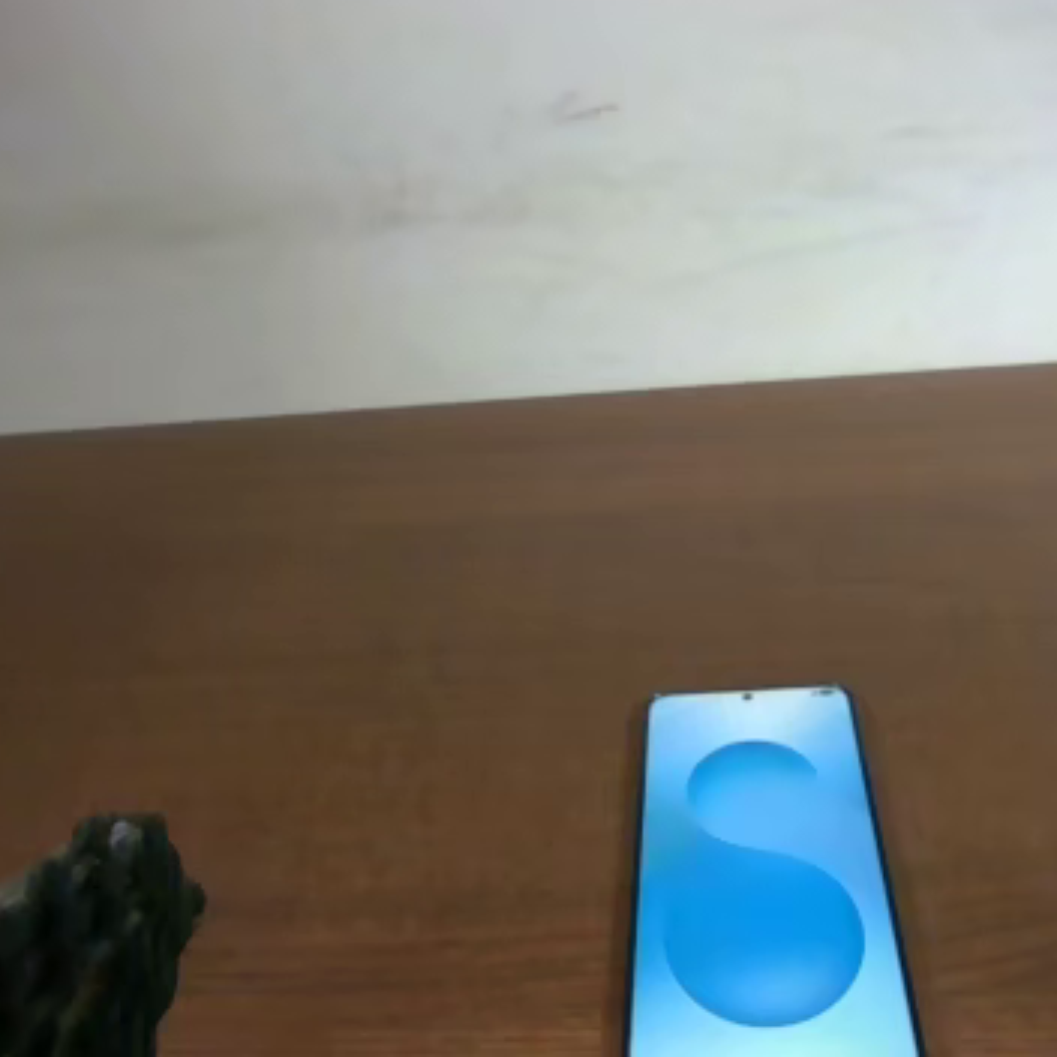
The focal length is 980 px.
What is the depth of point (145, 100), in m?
0.539
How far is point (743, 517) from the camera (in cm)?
48.4
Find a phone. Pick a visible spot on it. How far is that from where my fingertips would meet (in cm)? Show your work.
Where the fingertips would meet: pixel (640, 864), depth ≈ 9.5 cm
Phone: pixel (764, 956), depth ≈ 26.7 cm
Ahead = object depth - fingertip depth = 26.7 - 9.5 = 17.2 cm
Right of the fingertips ≈ 3.2 cm
Down from the fingertips ≈ 8.6 cm
Straight-line distance = sqrt(ahead^2 + right^2 + down^2) = sqrt(17.2^2 + 3.2^2 + 8.6^2) = 19.5 cm
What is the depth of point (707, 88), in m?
0.533
